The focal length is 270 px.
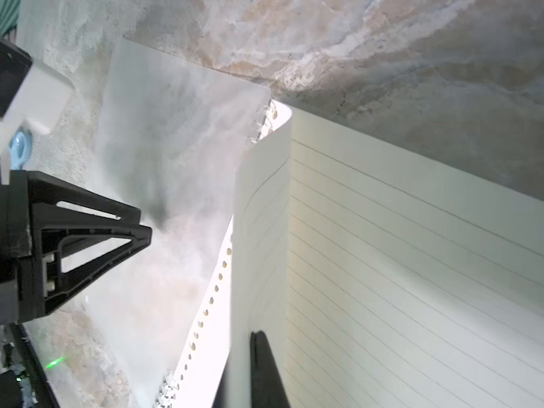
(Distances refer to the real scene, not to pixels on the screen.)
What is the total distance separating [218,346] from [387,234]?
0.13 meters

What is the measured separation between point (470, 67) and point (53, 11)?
0.42 meters

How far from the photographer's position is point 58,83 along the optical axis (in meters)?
0.13

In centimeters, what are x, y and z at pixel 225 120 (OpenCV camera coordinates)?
(-3.2, -5.3, 18.0)

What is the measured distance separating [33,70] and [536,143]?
0.22 metres

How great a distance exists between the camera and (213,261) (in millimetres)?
190

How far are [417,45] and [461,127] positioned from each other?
1.57 inches

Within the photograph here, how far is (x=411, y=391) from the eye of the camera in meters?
0.14

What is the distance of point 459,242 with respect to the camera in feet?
0.41

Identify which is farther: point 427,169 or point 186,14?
point 186,14

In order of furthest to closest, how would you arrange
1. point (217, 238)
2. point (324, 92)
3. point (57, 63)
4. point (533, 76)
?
1. point (57, 63)
2. point (217, 238)
3. point (324, 92)
4. point (533, 76)

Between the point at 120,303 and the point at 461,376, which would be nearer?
the point at 461,376

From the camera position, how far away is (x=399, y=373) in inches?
5.52

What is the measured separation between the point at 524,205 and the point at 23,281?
0.25m

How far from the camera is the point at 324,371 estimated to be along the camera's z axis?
15.8 centimetres

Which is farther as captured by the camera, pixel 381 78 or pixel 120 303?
pixel 120 303

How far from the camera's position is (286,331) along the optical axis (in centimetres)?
16.7

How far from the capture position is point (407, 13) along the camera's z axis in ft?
0.43

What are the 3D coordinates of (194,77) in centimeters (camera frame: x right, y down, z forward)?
(-5.8, -8.7, 19.1)

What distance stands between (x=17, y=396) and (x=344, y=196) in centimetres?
47.6

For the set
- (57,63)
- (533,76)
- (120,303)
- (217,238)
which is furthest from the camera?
(57,63)

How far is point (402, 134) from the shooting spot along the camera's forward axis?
0.13 meters

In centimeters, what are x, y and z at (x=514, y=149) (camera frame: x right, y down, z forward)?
(9.4, -2.0, 11.7)
